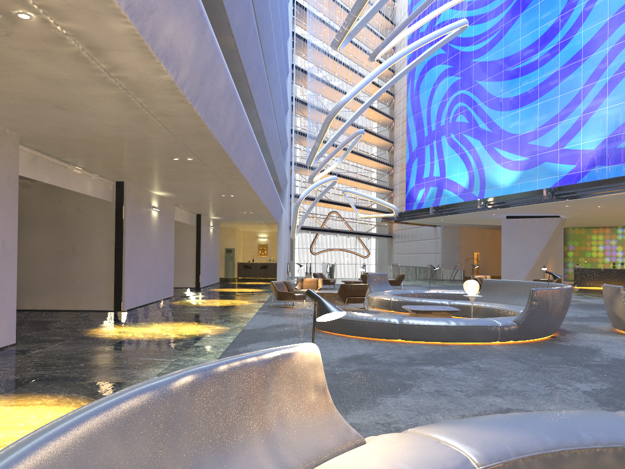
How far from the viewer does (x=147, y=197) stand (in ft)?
53.3

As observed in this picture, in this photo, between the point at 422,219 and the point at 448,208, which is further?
the point at 422,219

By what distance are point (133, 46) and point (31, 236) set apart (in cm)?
1092

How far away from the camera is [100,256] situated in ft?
46.9

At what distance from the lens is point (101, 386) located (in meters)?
6.15

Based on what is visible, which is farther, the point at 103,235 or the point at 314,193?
the point at 314,193

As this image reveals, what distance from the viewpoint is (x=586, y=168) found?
2418 cm

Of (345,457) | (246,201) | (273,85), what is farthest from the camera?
(273,85)

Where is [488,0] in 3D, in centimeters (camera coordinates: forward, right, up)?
(3118, 1015, 1456)

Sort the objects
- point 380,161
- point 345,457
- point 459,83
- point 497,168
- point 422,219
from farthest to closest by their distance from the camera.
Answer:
1. point 380,161
2. point 422,219
3. point 459,83
4. point 497,168
5. point 345,457

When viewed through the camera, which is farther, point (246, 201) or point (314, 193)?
point (314, 193)

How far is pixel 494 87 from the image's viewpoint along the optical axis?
30515 mm

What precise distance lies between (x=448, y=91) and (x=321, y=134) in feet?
49.0

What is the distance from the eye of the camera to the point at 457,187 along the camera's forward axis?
33.9m

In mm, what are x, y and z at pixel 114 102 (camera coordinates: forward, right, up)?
(6966, -2551, 1940)

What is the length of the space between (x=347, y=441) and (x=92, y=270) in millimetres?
12726

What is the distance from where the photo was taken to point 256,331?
1069cm

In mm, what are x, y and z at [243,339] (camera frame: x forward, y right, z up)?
(9643, -1235, -1547)

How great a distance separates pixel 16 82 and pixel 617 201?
24.8 meters

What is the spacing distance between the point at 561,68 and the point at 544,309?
2024cm

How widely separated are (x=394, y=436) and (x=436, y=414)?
2.09 metres

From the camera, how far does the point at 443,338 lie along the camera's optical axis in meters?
9.38

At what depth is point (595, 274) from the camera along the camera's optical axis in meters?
31.1
